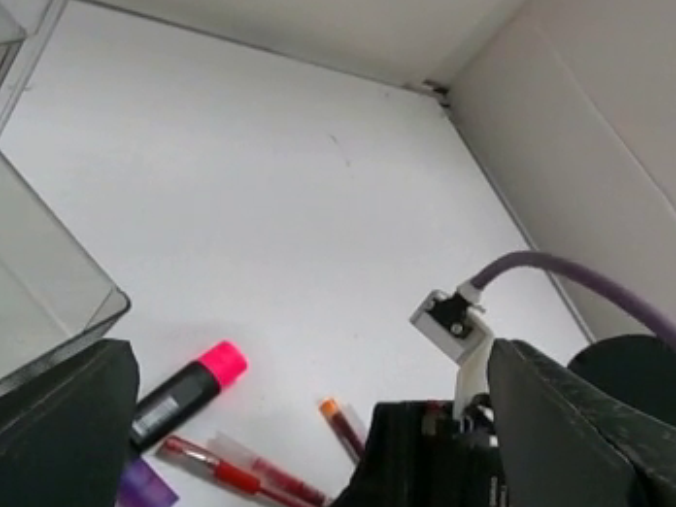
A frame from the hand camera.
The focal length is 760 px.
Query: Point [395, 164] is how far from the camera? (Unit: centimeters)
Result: approx. 84.1cm
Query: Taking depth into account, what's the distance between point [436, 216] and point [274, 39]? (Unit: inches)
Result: approx. 10.3in
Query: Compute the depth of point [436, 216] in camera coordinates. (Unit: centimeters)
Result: approx. 82.6cm
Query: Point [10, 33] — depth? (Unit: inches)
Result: approx. 13.1in
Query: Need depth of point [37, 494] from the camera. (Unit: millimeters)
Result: approx. 101mm
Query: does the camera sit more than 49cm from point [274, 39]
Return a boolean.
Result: true
